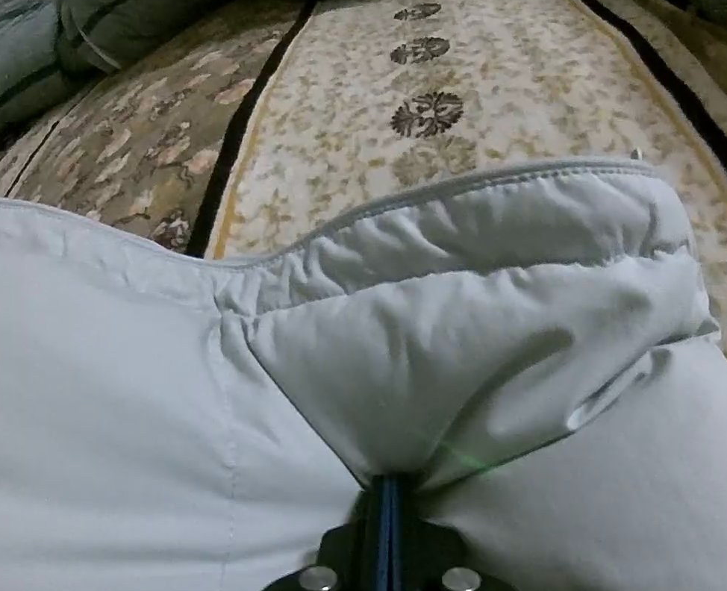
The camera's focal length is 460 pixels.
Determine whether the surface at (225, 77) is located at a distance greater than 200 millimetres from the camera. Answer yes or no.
yes
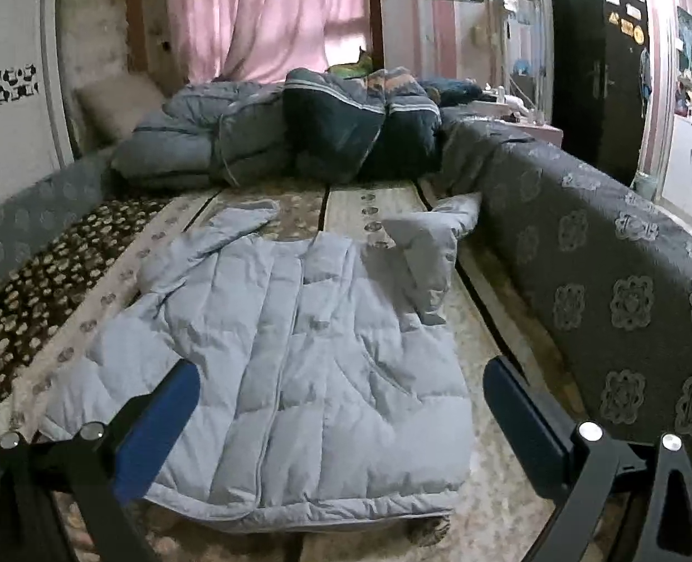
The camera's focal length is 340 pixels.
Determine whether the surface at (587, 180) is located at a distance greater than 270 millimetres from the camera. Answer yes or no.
yes
